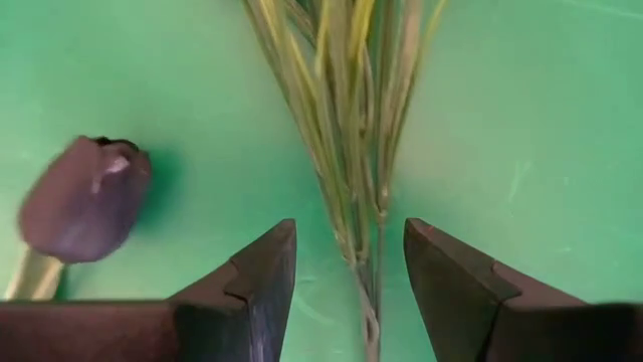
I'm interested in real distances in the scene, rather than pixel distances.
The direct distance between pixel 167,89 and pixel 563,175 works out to 164 millimeters.
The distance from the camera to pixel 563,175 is 131 millimeters.
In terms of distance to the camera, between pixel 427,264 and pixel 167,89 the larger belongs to pixel 167,89.
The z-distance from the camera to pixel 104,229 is 112 millimeters.
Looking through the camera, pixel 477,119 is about 130 millimeters away.
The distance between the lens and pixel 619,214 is 133 millimeters.
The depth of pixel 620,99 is 127 millimeters.
